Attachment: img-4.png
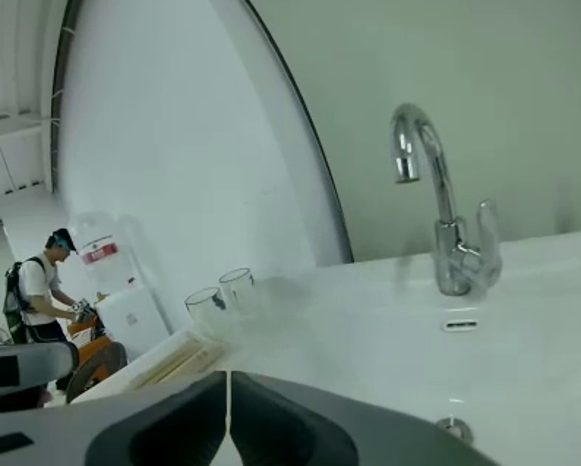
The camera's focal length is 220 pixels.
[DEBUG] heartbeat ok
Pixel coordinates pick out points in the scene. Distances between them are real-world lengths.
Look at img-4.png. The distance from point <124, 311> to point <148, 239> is 16 inches.
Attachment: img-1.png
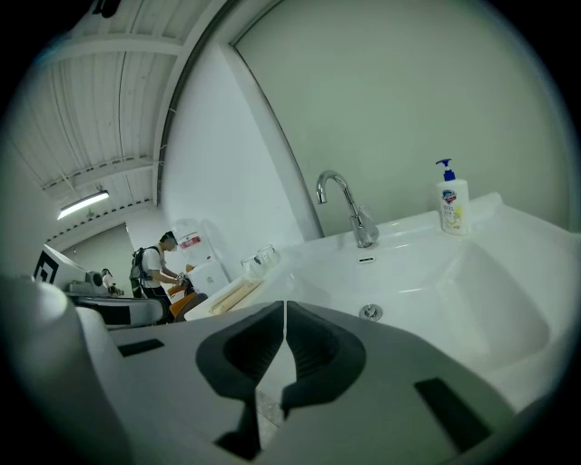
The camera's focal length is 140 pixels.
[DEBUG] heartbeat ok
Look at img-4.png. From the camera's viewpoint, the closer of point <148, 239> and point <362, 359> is point <362, 359>.
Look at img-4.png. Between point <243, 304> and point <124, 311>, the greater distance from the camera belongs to point <124, 311>.
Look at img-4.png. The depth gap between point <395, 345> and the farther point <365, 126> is 8 inches.
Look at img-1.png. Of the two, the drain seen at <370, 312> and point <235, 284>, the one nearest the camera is the drain seen at <370, 312>.
